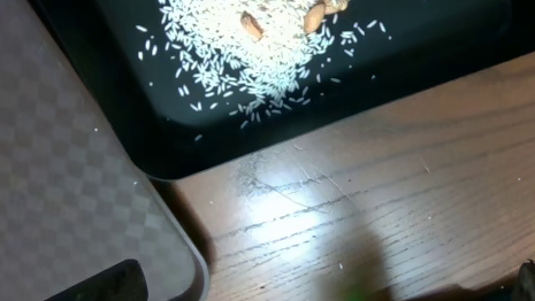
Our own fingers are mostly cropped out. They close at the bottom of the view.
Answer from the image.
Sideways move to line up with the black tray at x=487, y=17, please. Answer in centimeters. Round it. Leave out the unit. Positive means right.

+11

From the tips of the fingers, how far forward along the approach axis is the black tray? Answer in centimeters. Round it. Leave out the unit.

19

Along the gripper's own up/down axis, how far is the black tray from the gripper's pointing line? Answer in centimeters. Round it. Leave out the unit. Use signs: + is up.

+5

